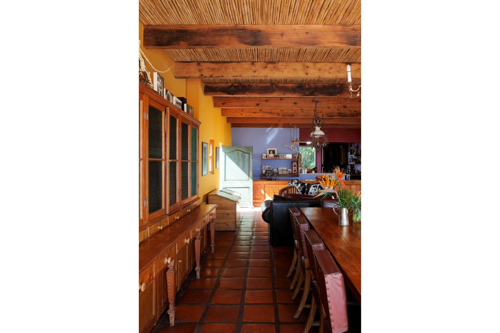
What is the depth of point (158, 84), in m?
2.643
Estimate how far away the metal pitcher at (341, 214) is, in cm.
281.8
